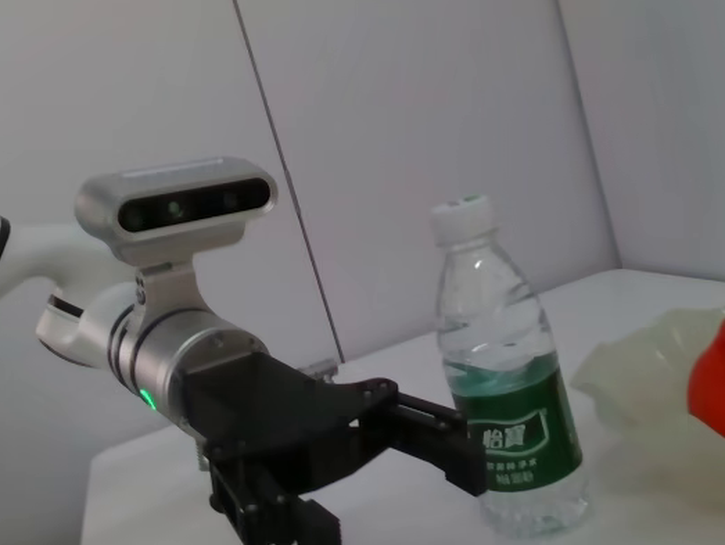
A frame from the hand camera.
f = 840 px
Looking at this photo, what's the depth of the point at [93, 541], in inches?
23.9 in
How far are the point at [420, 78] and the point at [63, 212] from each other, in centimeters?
38.0 cm
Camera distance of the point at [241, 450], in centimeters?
33.7 cm
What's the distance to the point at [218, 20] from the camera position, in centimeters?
81.7 cm
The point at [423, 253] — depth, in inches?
35.7 in
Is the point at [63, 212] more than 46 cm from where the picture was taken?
Yes
